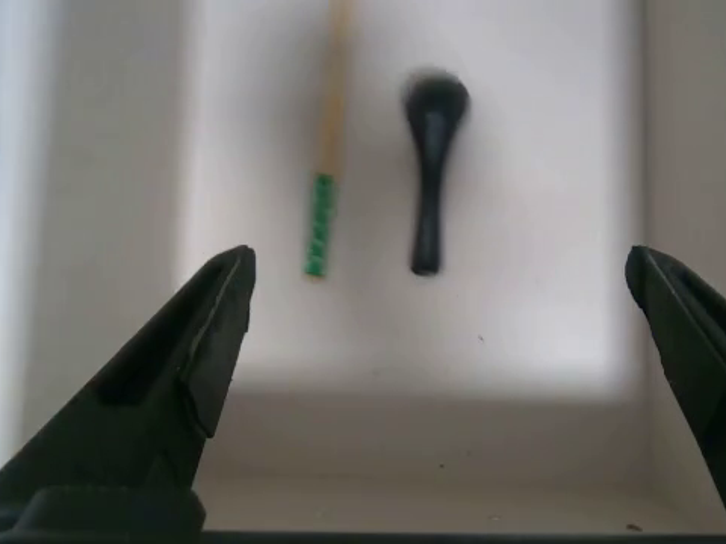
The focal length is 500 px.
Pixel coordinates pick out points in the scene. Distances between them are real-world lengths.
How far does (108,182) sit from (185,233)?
0.080m

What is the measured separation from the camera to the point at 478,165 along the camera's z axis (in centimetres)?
32.1

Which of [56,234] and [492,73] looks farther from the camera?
[492,73]

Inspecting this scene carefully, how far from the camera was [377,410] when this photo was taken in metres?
0.332

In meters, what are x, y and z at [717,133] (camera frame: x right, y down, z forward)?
(0.176, -0.069, 0.228)

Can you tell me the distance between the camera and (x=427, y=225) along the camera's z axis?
314 mm

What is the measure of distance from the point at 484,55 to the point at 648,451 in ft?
0.907

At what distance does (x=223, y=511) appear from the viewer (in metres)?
0.285

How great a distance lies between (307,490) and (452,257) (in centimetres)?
17.4

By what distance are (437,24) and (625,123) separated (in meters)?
0.140

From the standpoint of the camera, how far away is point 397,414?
0.330 m

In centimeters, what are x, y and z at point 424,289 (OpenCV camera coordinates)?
(4.2, 1.2, 33.1)

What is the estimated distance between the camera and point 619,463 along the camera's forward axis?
305 mm

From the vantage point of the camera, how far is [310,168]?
0.333 m

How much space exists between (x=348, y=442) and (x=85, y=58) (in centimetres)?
26.3

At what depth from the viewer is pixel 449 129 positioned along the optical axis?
0.309 m

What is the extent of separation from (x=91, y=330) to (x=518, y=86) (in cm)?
28.7

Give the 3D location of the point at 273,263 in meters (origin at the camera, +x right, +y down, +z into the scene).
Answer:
(-0.060, -0.006, 0.342)

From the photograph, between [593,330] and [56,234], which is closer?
[56,234]

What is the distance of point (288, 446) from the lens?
1.099ft
